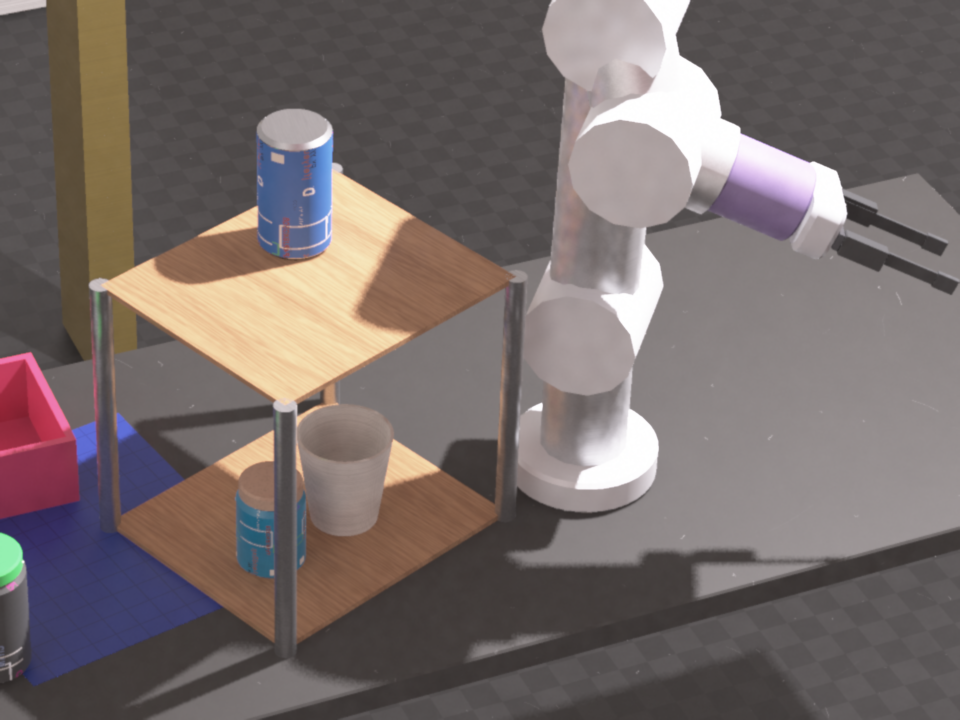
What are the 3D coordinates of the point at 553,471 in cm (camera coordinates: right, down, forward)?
(6.9, 10.4, 303.4)

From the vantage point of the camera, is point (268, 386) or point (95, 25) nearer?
point (268, 386)

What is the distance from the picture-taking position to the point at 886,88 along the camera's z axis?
5.238 m

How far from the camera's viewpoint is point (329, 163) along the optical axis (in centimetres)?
284.2

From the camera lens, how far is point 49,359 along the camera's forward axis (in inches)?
179.81

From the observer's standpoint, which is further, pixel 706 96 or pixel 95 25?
pixel 95 25

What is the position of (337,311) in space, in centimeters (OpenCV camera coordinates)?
(-12.4, -4.2, 282.0)

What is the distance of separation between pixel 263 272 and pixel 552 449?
0.356 m

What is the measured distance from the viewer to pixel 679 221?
16.091 ft

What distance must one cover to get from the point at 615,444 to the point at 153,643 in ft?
1.579

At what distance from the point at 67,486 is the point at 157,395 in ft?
0.610

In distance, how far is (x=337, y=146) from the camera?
5042 mm

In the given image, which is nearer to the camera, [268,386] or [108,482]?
[268,386]

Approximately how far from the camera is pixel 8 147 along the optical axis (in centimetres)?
500.8

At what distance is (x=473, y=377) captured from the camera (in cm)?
320.7

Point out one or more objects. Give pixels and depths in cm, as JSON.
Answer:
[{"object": "cup", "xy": [344, 466], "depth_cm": 292.7}, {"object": "jar", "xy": [262, 520], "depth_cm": 289.3}]

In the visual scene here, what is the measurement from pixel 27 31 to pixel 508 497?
98.33 inches

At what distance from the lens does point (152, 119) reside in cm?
508.7
